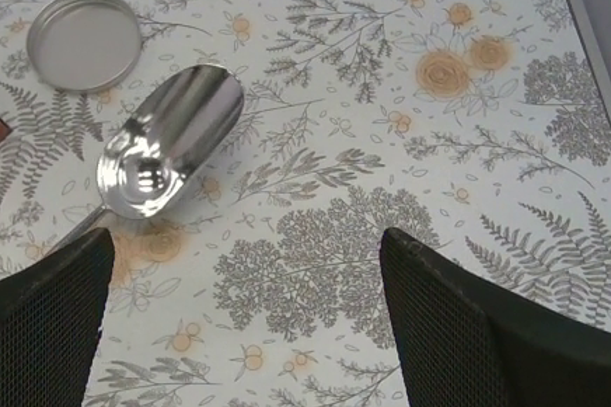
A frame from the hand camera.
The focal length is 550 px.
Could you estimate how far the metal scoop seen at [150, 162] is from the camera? 356 mm
